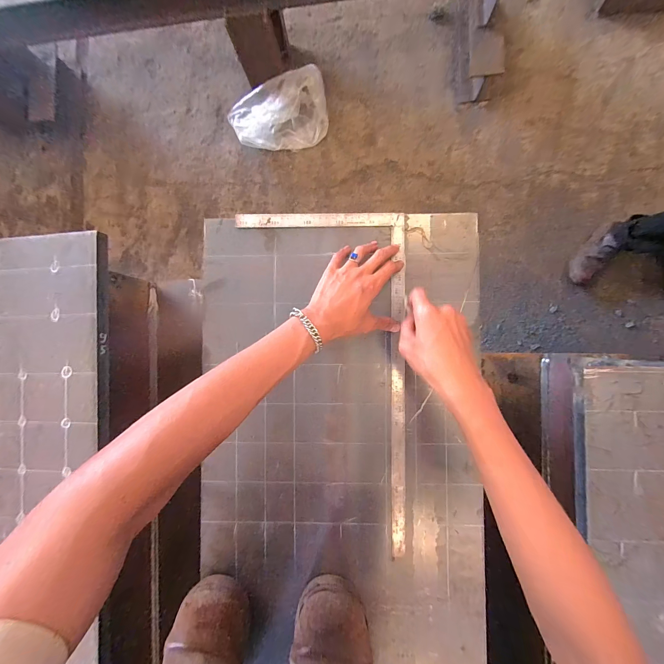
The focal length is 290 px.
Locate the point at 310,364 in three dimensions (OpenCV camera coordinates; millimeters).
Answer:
(-34, 50, 442)

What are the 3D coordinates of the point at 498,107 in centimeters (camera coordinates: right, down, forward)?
(68.1, -92.1, 117.9)

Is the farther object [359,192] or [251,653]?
[359,192]

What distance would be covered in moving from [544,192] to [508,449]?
4.241 feet

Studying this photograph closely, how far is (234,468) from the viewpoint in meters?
0.440

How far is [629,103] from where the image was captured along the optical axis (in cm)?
108.4

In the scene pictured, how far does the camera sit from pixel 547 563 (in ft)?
0.809

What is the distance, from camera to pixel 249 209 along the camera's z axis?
4.169ft

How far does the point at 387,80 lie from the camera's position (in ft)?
3.936

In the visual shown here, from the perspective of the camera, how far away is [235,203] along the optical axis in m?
1.287

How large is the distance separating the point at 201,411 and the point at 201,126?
1.527m

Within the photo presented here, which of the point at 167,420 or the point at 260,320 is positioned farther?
the point at 260,320

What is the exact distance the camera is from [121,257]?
1.298 meters

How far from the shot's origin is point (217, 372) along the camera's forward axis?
26.5 cm

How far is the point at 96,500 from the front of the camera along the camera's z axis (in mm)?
183

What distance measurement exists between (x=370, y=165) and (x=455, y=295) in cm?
100.8

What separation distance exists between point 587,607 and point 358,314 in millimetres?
328

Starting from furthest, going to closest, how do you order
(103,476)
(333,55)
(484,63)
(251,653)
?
1. (333,55)
2. (484,63)
3. (251,653)
4. (103,476)

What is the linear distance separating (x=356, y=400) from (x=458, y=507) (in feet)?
0.712

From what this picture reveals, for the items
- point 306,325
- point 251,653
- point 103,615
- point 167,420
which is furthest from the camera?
point 103,615

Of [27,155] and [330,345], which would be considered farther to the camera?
[27,155]

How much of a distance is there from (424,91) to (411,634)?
5.434ft

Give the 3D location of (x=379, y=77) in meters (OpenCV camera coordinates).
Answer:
(0.199, -1.070, 1.208)
